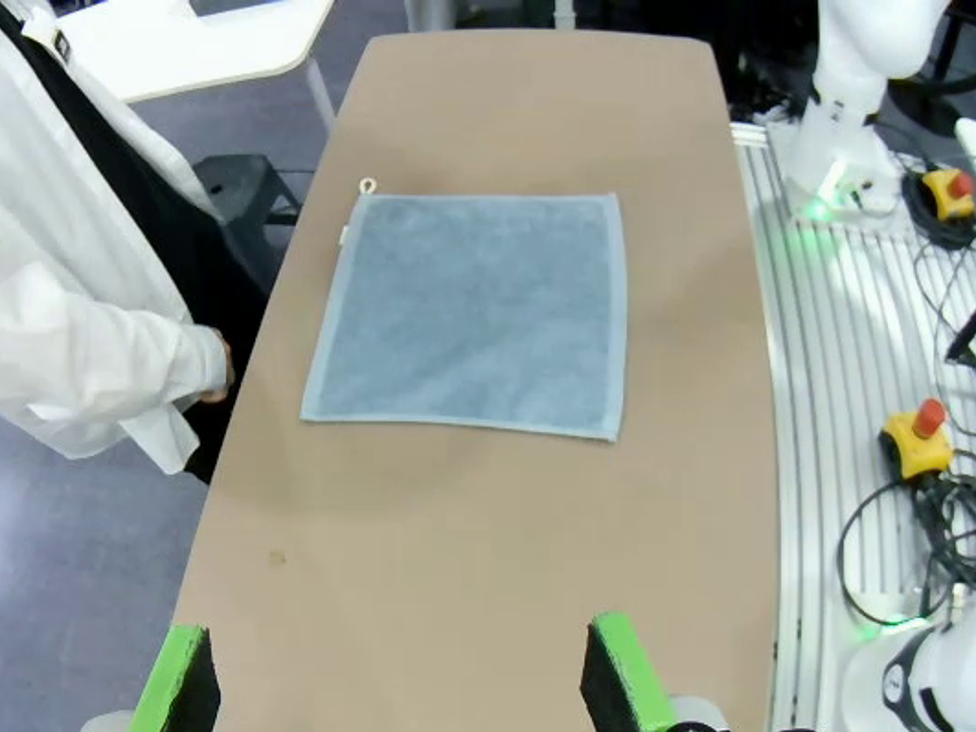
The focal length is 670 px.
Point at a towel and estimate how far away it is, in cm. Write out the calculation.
Pixel: (476, 311)
Edge pixels: (329, 300), (626, 319)
Size in pixels = √((626 − 329)² + (319 − 300)²) = 298 px
Real size ≈ 35.2 cm
Depth = focal length × real size ÷ size in pixels = 670 × 35.2 ÷ 298 = 79.1 cm
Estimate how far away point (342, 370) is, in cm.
75.1
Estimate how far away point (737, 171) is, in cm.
76.8
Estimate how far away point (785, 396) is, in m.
0.777
